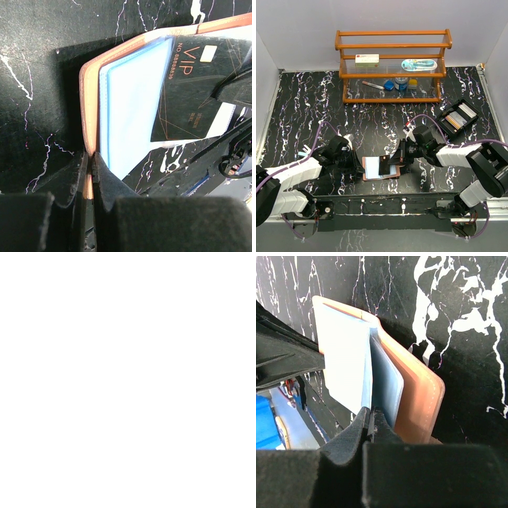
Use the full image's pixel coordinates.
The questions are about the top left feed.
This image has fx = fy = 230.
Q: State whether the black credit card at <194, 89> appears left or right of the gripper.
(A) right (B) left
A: (A) right
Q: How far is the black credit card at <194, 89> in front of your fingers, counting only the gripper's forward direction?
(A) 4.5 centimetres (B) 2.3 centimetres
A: (A) 4.5 centimetres
